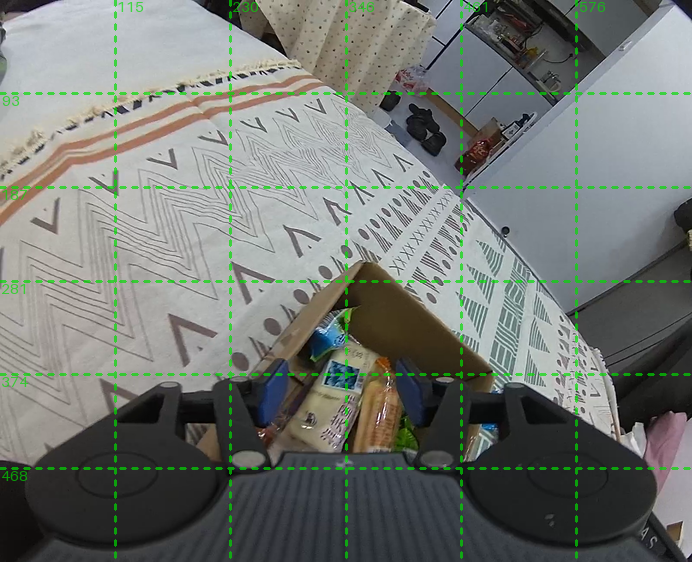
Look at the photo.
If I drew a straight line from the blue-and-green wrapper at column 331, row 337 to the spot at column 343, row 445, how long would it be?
approx. 3.4in
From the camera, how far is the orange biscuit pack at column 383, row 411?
approx. 9.0in
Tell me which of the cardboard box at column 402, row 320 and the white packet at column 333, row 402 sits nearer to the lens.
the white packet
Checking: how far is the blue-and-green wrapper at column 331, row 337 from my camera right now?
approx. 10.0in
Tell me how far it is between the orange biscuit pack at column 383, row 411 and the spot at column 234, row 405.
approx. 6.7in
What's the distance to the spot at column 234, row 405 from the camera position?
approx. 3.2in
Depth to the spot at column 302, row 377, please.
approx. 10.1in
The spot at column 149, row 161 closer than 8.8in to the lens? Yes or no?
no
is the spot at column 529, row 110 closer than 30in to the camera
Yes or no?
no
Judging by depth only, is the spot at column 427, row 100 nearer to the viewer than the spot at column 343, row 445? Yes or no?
no
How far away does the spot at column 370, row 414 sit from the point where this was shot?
approx. 8.9in
